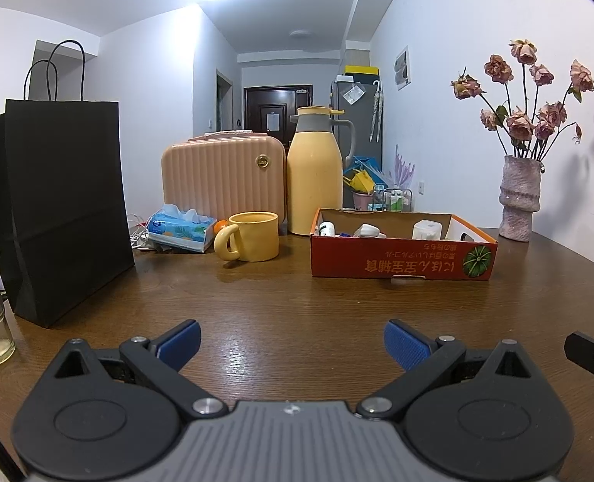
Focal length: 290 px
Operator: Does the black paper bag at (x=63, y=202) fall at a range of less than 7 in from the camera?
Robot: No
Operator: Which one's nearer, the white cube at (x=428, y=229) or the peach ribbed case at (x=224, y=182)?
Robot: The white cube
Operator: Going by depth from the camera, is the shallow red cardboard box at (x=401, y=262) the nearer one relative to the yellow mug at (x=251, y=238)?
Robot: Yes
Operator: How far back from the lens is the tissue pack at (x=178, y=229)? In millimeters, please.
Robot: 566 mm
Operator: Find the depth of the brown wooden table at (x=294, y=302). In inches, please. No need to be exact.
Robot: 15 in
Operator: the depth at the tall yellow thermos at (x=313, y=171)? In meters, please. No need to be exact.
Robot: 0.66 m
